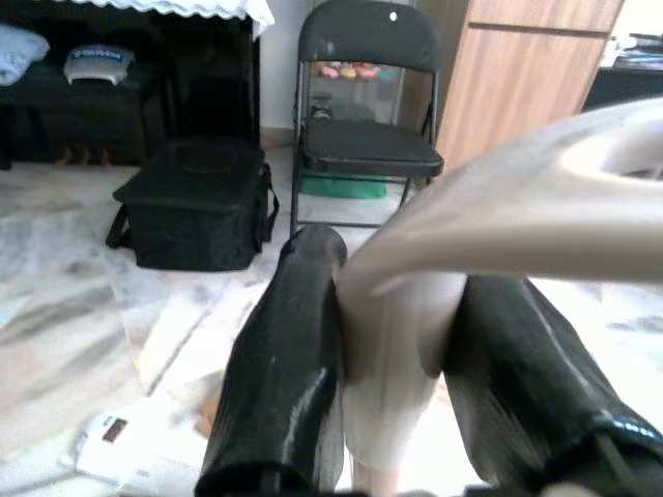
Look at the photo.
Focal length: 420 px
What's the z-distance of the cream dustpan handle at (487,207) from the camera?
About 6 centimetres
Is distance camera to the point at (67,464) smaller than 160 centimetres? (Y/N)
Y
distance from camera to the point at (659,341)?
About 116 centimetres
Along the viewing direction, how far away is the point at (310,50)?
About 114 centimetres
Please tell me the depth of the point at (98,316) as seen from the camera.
About 103 centimetres
